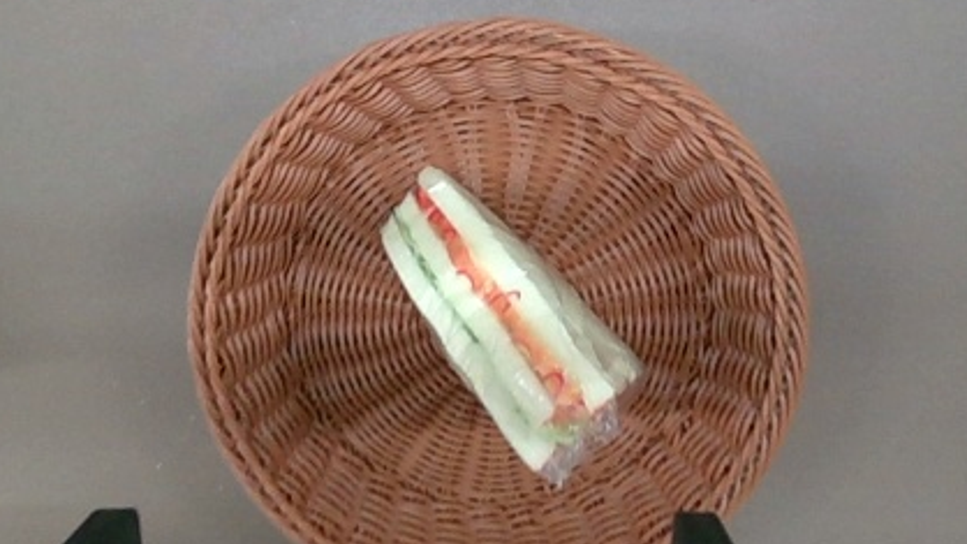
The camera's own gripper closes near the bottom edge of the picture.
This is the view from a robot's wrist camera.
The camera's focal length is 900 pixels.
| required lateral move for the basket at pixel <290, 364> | Left. |
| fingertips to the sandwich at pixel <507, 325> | 8.6in. |
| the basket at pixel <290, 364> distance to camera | 18.6in. |
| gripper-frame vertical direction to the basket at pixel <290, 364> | Down. |
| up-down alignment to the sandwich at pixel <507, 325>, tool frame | 0.8in down. |
